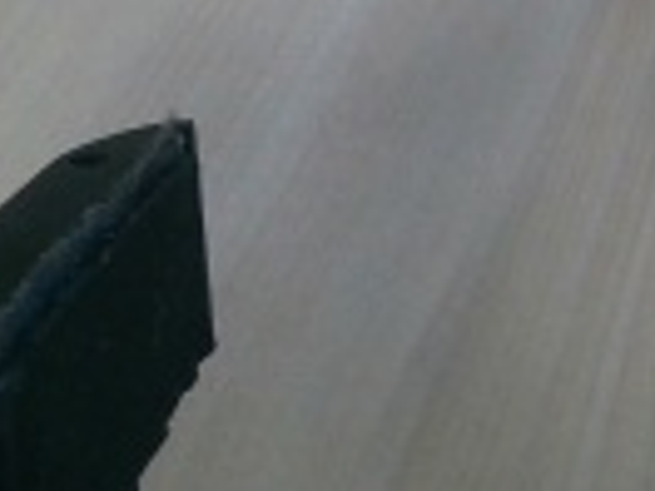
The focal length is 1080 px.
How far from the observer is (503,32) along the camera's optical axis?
0.512 feet

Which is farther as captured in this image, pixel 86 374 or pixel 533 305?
pixel 533 305

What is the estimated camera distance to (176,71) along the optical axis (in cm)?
16.0

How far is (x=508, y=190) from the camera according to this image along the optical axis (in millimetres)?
146

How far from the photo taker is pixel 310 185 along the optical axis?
0.150 m

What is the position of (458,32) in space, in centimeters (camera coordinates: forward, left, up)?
(15.7, -1.9, 3.2)

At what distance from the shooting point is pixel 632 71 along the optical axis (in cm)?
15.1

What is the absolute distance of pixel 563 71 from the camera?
0.152 metres

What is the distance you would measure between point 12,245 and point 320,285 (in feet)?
0.223

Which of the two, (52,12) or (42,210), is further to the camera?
(52,12)

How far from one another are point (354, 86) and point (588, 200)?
0.037m

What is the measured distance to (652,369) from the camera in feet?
0.438

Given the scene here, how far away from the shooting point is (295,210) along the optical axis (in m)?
0.149

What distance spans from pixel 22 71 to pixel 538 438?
9.0 cm

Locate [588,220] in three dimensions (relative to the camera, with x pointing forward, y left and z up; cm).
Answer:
(14.3, -3.5, 0.3)

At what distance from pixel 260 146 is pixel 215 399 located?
35 millimetres

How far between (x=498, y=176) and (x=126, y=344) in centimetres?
7.4

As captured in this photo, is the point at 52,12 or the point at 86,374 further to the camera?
the point at 52,12

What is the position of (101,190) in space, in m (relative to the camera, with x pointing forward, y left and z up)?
(0.086, 0.016, 0.004)

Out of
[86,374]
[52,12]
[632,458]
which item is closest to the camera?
[86,374]

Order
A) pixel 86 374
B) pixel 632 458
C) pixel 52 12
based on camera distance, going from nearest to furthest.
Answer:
pixel 86 374 → pixel 632 458 → pixel 52 12

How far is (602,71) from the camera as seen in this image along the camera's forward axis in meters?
0.152
